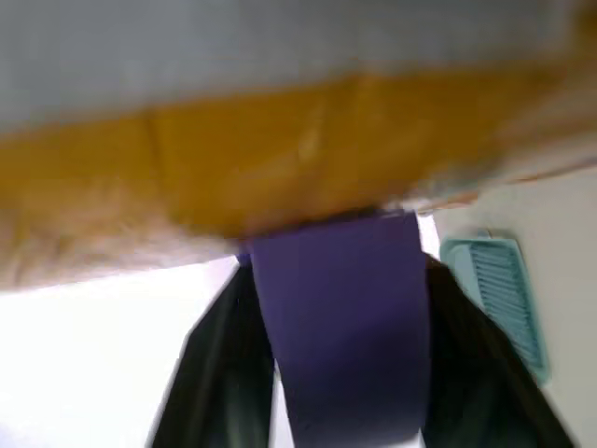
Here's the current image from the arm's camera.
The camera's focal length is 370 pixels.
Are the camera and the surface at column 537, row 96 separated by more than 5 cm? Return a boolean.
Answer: true
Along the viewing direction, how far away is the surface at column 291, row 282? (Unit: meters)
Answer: 0.063 m
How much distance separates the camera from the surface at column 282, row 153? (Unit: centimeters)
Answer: 5.9 cm
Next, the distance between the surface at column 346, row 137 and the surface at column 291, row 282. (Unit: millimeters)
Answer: 26 mm
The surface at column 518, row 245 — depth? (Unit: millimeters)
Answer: 331 mm
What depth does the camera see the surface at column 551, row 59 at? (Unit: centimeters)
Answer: 5.9 cm
